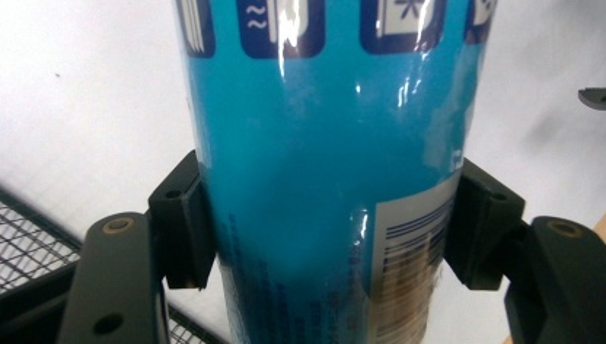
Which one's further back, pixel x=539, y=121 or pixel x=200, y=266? Pixel x=539, y=121 sits farther back.
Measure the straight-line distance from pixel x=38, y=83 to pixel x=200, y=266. Roughly 8.7 in.
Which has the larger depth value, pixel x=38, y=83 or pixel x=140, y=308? Pixel x=38, y=83 sits farther back.
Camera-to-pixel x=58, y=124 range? 8.5 in.
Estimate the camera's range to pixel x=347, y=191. About 2.4 in from the camera.
